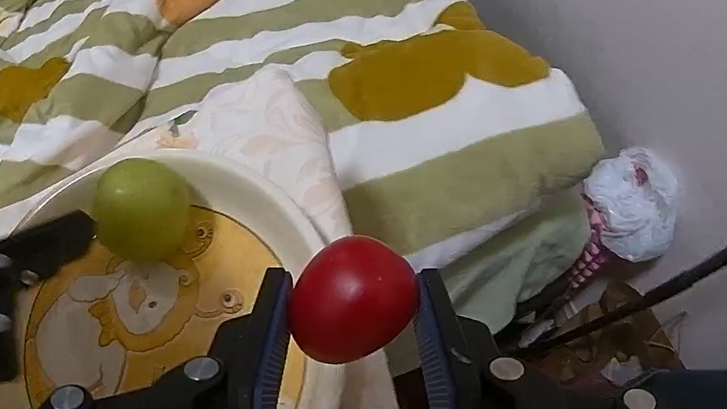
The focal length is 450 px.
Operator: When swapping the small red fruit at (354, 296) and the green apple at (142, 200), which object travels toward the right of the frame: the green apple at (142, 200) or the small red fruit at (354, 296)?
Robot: The green apple.
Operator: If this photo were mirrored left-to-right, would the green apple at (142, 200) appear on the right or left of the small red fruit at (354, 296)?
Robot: Right.
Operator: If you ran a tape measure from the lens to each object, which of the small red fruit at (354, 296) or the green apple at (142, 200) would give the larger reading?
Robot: The green apple.
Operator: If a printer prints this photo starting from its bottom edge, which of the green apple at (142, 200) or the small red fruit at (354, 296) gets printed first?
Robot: The small red fruit.
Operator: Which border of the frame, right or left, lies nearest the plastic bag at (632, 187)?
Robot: Right.
